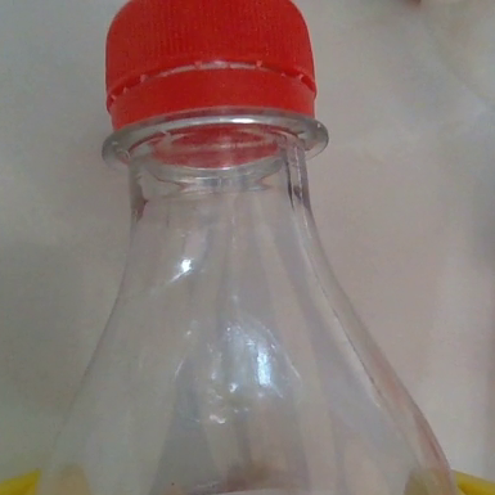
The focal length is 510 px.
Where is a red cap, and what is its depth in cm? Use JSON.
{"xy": [211, 58], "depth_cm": 6.5}
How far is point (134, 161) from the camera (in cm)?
7.1
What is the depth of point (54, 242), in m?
0.10
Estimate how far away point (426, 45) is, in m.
0.13
